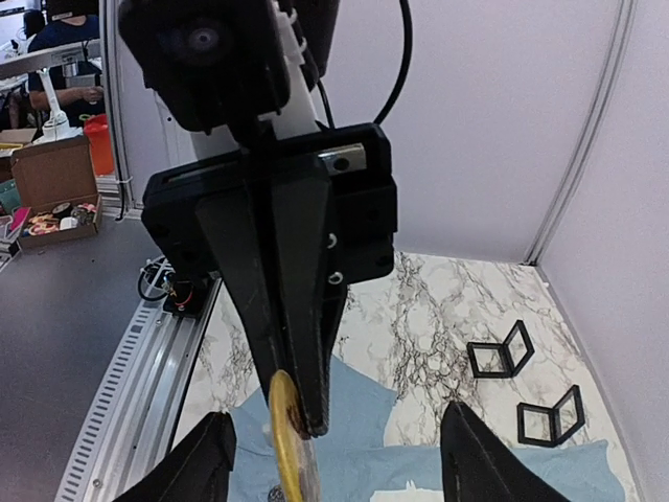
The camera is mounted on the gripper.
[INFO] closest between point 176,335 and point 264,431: Point 264,431
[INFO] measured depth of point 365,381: 20 inches
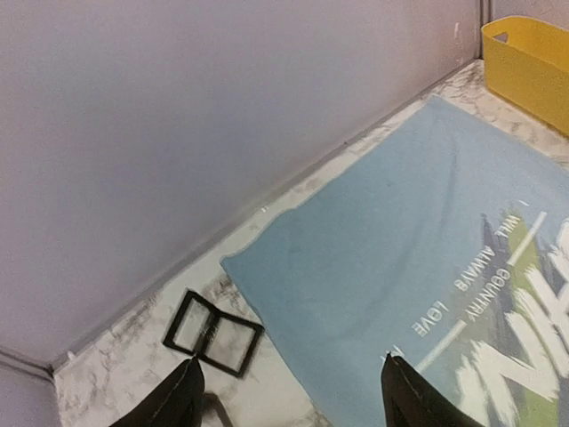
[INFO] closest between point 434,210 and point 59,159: Point 59,159
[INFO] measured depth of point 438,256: 13 inches
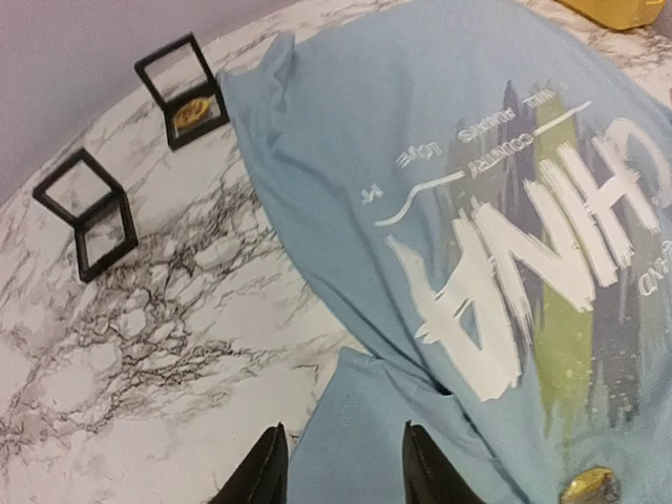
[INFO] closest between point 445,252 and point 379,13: Point 445,252
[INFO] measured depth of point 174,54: 17 inches
